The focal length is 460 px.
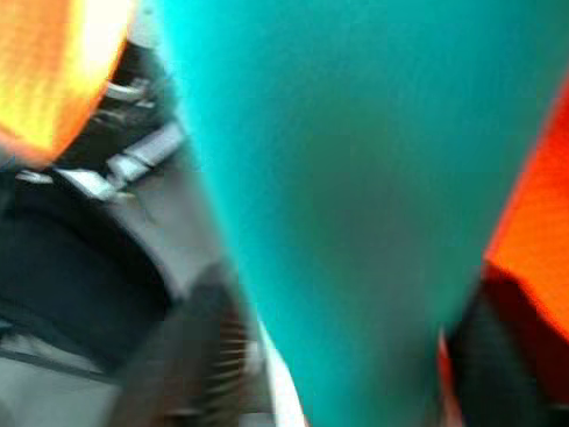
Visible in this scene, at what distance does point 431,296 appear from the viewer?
0.210 ft

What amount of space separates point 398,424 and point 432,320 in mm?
21

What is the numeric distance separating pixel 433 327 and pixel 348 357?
0.014m

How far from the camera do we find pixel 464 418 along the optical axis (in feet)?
0.243

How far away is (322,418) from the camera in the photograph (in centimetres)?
7.2

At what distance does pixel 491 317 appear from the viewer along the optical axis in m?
0.066

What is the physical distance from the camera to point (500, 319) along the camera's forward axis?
65mm

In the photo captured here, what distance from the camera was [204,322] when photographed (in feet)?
0.233

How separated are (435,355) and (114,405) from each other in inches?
1.88

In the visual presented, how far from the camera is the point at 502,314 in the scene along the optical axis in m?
0.065

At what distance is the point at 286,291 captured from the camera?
0.185 ft

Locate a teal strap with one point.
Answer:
(371, 183)

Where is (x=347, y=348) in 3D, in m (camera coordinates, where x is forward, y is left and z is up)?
(0.062, -0.009, -0.019)

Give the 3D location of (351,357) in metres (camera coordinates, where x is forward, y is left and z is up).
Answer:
(0.064, -0.010, -0.020)

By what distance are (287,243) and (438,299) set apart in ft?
0.085
